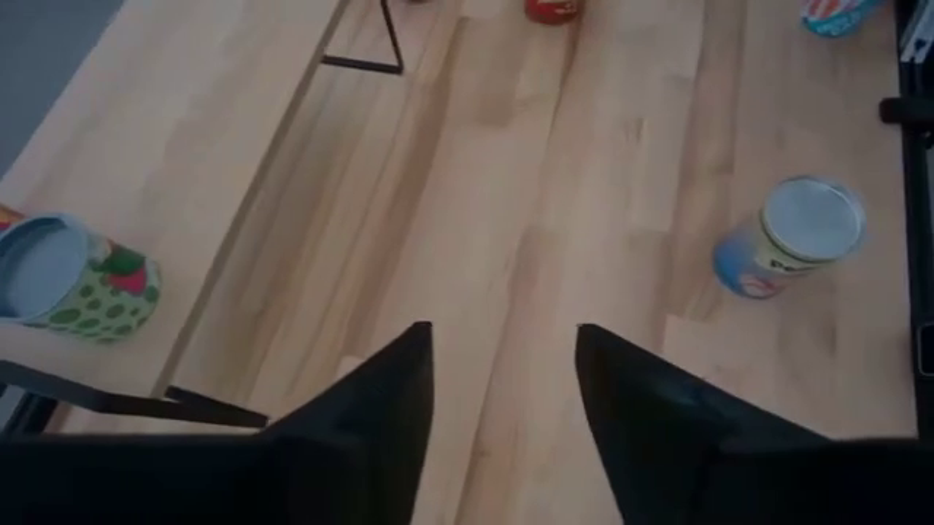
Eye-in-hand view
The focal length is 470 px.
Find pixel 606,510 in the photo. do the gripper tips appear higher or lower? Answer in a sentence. In the photo, the gripper tips appear higher than pixel 606,510.
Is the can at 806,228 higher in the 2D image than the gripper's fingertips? Yes.
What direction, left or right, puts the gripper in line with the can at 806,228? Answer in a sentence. For the can at 806,228, it's right.
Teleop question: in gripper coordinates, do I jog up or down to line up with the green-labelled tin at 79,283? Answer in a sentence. Go down.
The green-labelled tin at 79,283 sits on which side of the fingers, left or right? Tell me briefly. Left, I think.
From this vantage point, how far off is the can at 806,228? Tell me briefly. Depth: 34.0 centimeters.
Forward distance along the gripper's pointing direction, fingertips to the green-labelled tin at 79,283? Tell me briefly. Roughly 14.2 centimeters ahead of the tips.
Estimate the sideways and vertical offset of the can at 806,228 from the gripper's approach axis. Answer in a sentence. Go 23.3 centimeters right and 3.4 centimeters down.
